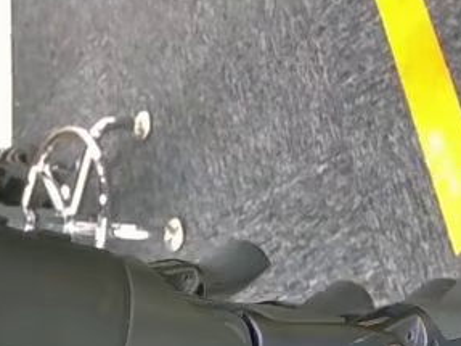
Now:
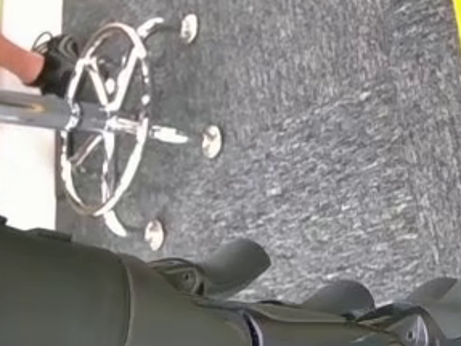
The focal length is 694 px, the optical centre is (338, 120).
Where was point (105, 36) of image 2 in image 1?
[57, 141]
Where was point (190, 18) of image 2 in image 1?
[142, 115]
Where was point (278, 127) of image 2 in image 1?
[239, 211]
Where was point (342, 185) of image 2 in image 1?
[308, 260]
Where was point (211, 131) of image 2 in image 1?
[172, 224]
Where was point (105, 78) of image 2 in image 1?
[59, 184]
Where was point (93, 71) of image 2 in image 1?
[47, 178]
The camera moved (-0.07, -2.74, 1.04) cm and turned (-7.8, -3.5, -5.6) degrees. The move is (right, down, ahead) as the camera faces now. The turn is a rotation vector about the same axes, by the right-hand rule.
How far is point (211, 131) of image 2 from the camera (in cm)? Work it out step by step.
In image 1: (172, 224)
Lens distortion: small
Corrected for the turn = (172, 224) rotated by (7.8, 3.5, 5.6) degrees = (213, 114)
Disparity in y = 114 - 131 = -17 px
Pixels from centre = 114 - 120 = -6 px
Depth = (focal length × move down - pixels from centre × move ahead) / disparity = (694 × (-2.74) - (-6) × 1.04) / (-17) = (-1901.56 - (-6.24)) / (-17) = -1895.32 / (-17) = 111.5 cm
